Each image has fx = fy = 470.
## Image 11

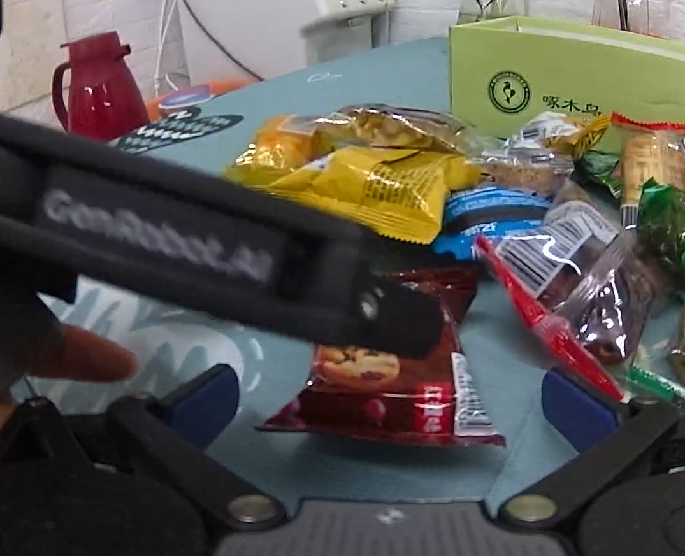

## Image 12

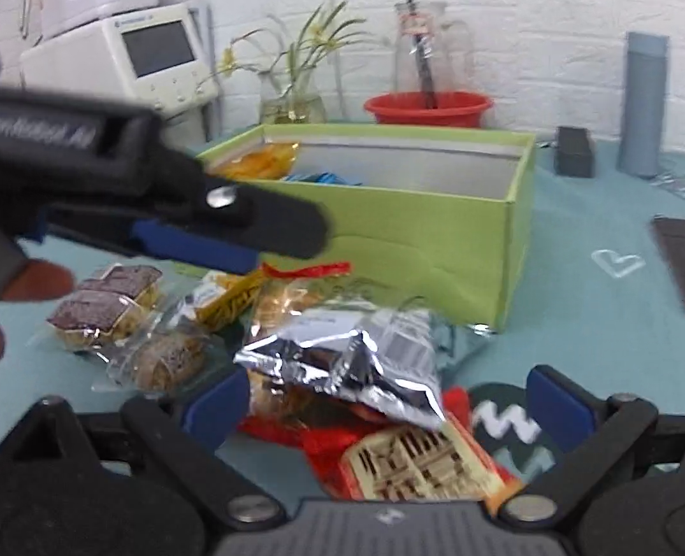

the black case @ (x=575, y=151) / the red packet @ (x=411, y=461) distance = 474 millimeters
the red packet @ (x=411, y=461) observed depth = 186 millimeters
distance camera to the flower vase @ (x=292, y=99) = 717 millimeters
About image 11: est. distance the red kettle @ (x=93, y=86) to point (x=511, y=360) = 649 millimeters
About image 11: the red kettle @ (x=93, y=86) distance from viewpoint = 566 millimeters
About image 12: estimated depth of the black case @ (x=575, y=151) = 514 millimeters
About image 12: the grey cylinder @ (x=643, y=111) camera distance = 473 millimeters
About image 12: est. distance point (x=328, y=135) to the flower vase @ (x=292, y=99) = 314 millimeters
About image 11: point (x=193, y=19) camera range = 934 millimeters
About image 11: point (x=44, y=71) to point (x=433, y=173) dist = 1012 millimeters
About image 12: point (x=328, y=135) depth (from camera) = 447 millimeters
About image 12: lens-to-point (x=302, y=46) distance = 713 millimeters
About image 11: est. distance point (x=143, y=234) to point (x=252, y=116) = 440 millimeters
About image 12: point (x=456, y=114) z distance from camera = 579 millimeters
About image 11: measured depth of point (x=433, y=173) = 215 millimeters
